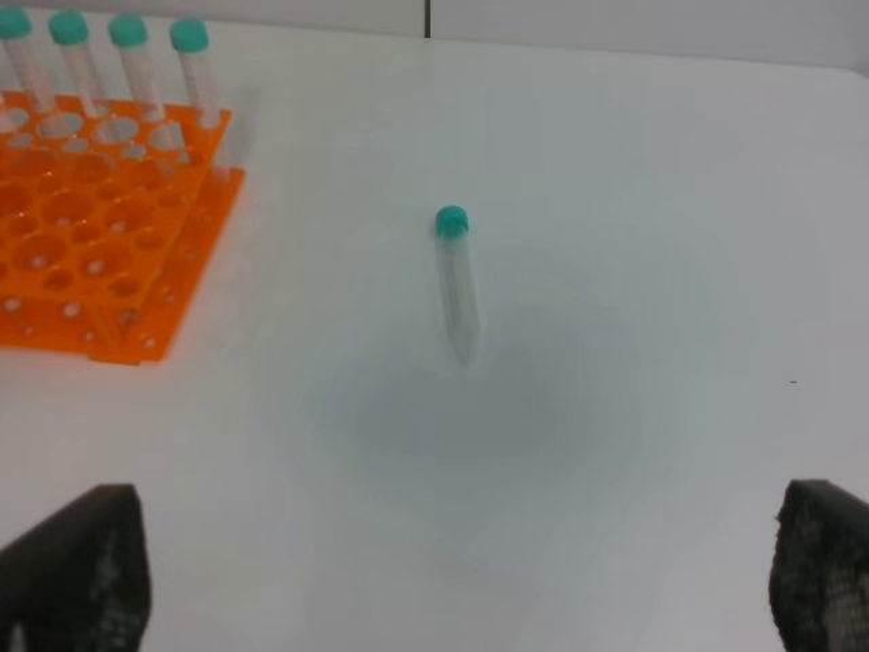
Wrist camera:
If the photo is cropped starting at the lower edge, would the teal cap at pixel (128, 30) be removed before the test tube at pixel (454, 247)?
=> no
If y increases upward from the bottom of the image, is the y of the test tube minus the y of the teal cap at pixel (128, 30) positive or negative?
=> negative
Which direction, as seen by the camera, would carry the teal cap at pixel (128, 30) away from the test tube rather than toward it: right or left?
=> left
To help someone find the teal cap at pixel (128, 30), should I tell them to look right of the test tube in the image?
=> no
